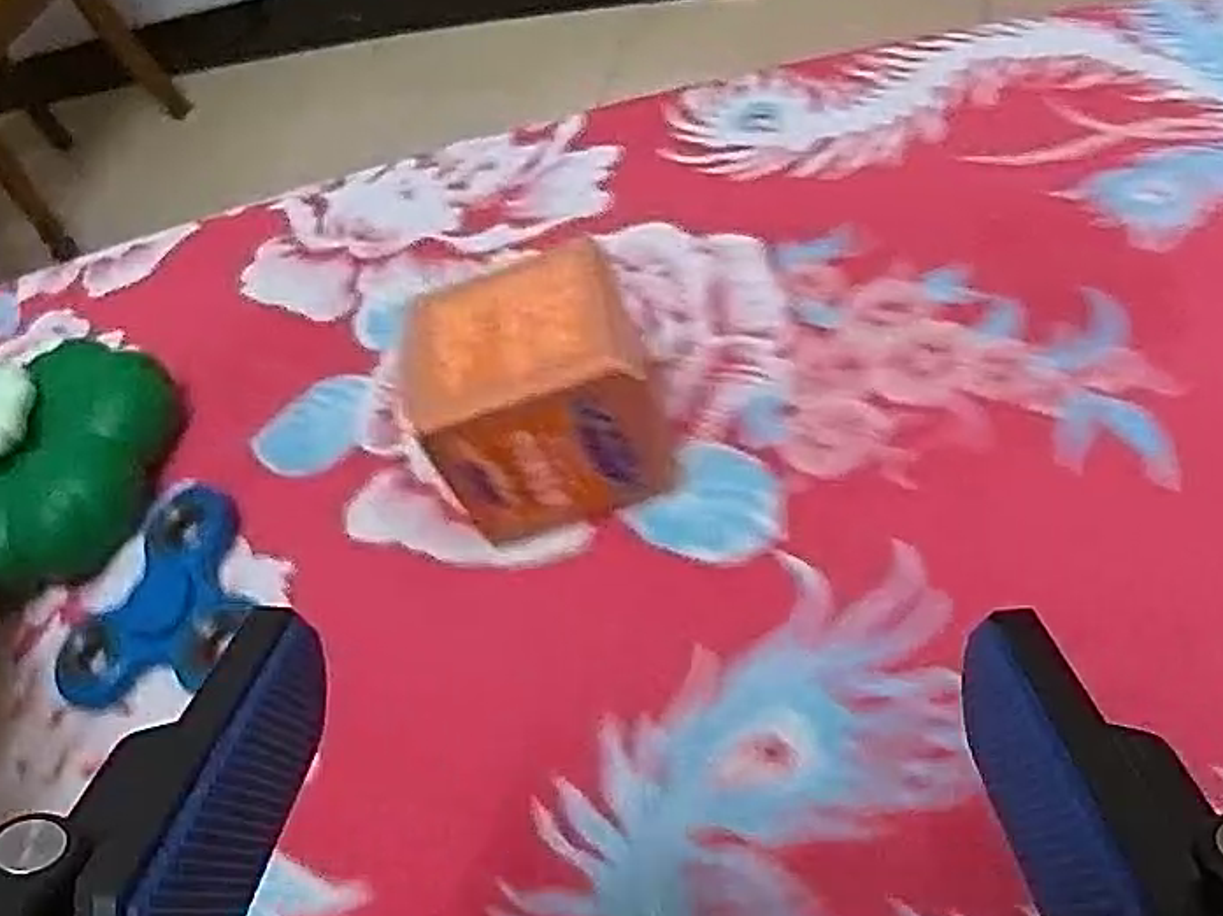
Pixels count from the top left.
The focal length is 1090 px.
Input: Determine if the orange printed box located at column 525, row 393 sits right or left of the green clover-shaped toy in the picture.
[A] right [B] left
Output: [A] right
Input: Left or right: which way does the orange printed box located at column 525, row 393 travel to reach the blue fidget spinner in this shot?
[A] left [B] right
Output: [A] left
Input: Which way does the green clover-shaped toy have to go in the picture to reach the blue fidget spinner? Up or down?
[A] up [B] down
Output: [B] down
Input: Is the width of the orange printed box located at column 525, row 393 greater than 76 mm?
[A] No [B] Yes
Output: [A] No
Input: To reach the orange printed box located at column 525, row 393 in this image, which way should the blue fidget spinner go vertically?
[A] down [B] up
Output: [B] up
